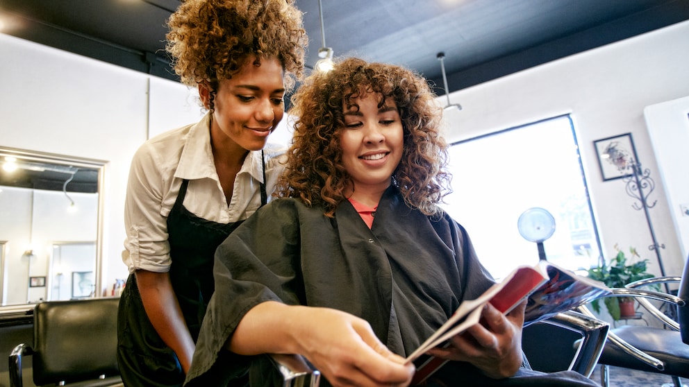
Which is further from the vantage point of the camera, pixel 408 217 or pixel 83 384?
pixel 83 384

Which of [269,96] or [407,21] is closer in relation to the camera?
[269,96]

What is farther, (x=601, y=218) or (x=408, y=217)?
(x=601, y=218)

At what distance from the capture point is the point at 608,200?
4125 millimetres

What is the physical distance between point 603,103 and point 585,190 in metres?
0.90

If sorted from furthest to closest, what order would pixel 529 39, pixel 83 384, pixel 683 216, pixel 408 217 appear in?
1. pixel 529 39
2. pixel 683 216
3. pixel 83 384
4. pixel 408 217

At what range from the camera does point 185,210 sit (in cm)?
124

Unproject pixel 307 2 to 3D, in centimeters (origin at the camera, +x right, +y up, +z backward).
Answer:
(-32, 165, -357)

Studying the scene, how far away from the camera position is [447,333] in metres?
0.49

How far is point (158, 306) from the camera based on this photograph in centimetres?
124

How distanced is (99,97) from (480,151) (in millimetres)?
4062

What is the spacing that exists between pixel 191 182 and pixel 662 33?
15.6 feet

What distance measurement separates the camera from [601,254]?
4.13m

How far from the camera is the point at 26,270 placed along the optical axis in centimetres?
294

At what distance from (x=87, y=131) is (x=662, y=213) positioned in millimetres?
5119

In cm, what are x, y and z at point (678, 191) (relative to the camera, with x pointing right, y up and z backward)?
(299, 2, -371)

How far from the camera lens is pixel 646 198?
392 cm

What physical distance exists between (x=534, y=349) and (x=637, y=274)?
2.60 m

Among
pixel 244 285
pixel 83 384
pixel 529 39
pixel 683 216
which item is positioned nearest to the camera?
pixel 244 285

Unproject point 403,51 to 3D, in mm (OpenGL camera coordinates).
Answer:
(653, 1562, -4547)

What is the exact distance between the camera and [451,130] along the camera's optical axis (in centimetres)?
526

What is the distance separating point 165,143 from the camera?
4.32 ft

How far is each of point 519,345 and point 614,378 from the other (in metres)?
3.12
